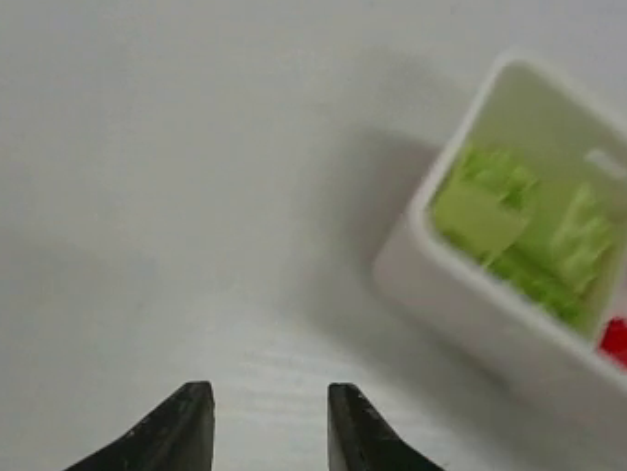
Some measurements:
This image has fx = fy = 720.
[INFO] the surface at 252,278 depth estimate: 28cm
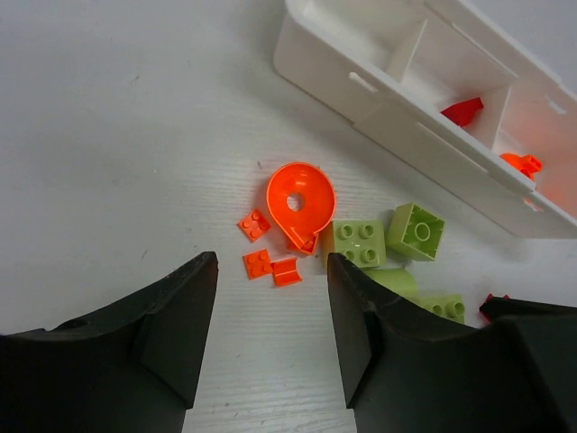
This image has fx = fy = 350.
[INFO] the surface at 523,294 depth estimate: 30cm
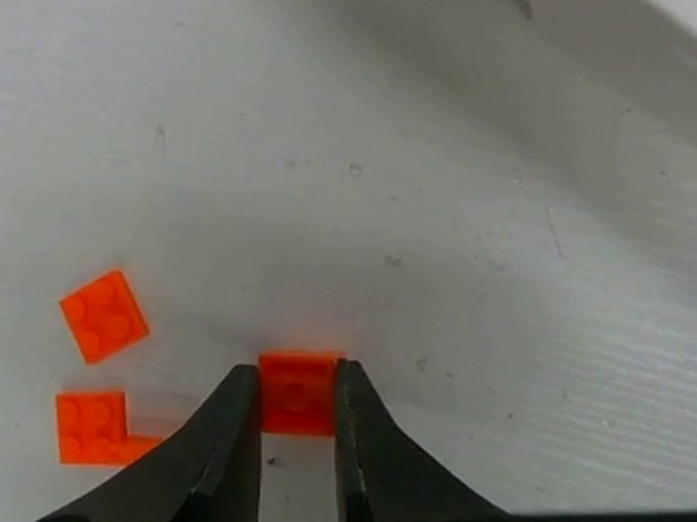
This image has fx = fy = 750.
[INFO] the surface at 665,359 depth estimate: 14cm
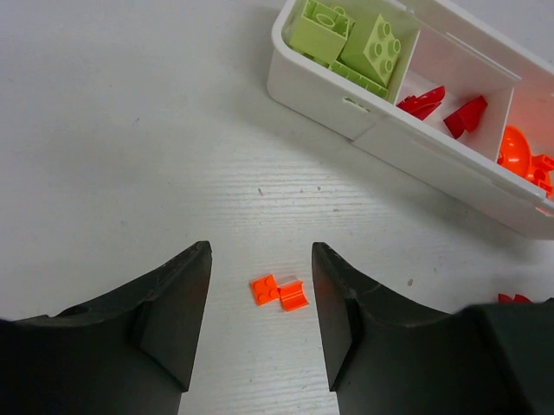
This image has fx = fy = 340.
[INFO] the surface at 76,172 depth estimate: 21cm
